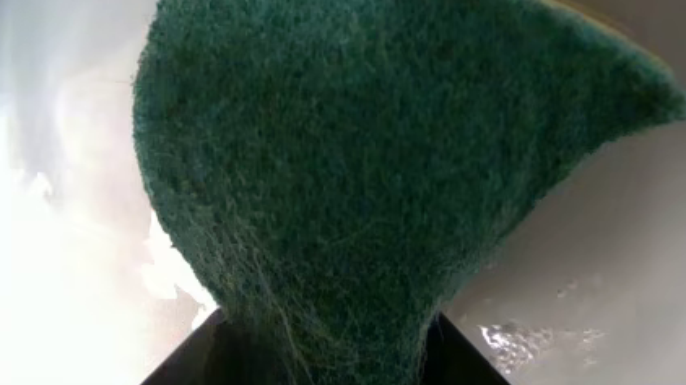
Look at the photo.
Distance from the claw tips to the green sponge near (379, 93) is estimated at 2.1 inches.
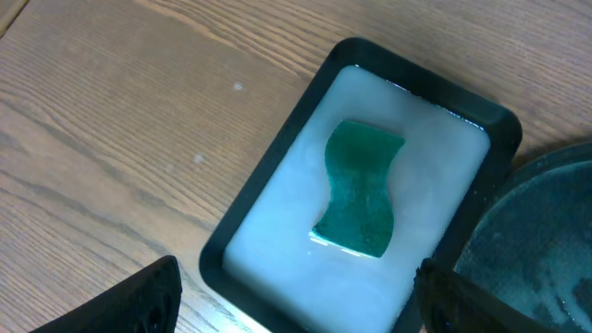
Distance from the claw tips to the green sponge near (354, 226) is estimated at 6.9 inches.
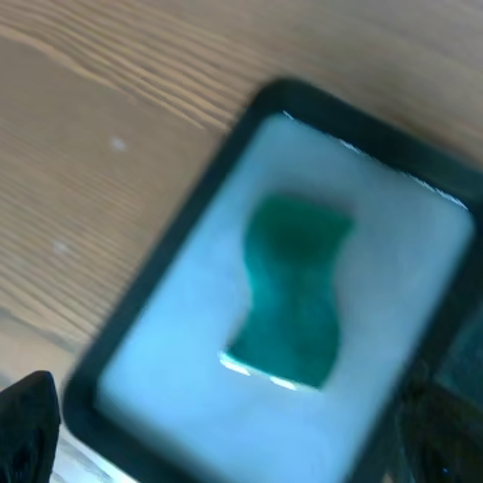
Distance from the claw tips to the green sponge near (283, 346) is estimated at 7.0 inches.
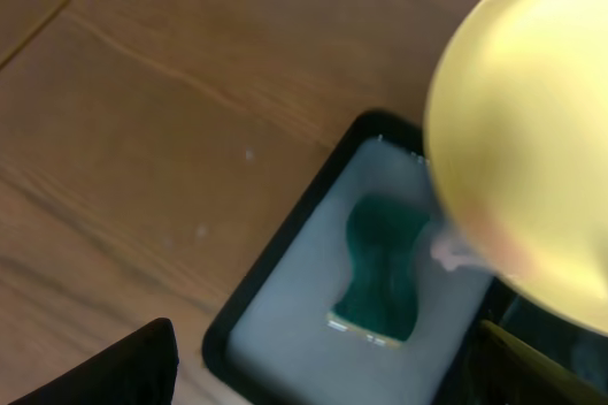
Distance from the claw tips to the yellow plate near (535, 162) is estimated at 7.0 inches.
